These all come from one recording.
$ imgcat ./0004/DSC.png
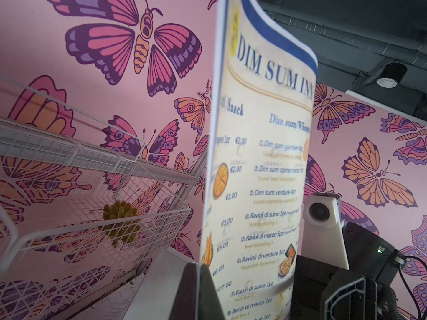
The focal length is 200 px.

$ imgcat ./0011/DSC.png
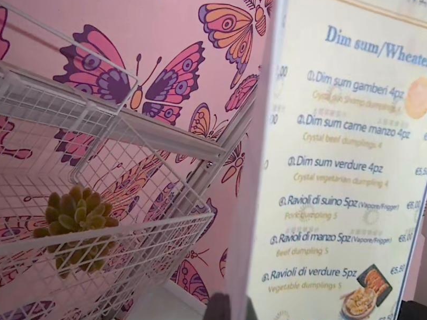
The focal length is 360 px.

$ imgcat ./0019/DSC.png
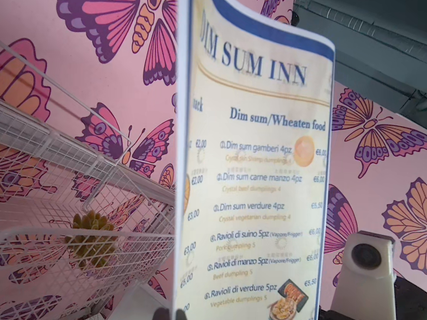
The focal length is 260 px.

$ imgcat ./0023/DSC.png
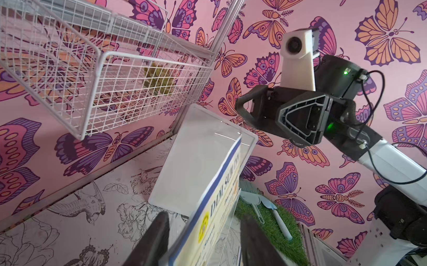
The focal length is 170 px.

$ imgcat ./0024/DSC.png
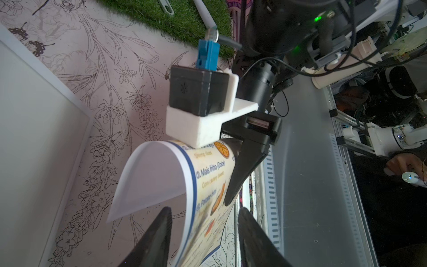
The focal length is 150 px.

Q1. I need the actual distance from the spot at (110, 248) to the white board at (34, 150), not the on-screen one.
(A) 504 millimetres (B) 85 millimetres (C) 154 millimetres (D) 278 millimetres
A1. (C) 154 millimetres

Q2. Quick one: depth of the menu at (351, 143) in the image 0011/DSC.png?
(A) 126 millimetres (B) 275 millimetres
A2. (A) 126 millimetres

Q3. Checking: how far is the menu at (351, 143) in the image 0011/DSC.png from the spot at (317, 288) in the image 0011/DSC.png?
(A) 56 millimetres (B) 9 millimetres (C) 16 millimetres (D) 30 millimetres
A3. (A) 56 millimetres

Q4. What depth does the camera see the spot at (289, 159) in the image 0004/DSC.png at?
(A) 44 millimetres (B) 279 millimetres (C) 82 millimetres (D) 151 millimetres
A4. (D) 151 millimetres

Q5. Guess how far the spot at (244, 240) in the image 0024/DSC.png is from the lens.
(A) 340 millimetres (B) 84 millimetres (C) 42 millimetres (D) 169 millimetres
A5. (B) 84 millimetres

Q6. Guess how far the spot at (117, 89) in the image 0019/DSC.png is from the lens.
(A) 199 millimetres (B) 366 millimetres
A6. (B) 366 millimetres

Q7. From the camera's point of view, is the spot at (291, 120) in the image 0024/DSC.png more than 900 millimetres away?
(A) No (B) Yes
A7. (A) No

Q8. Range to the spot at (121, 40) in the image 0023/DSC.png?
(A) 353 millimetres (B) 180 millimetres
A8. (A) 353 millimetres

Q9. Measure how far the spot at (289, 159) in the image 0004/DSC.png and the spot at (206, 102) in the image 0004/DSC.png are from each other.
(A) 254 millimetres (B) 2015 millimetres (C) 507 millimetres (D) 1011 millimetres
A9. (C) 507 millimetres

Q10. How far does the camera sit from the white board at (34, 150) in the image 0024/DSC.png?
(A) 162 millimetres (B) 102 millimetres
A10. (A) 162 millimetres

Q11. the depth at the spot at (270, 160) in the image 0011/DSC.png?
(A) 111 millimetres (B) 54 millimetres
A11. (A) 111 millimetres

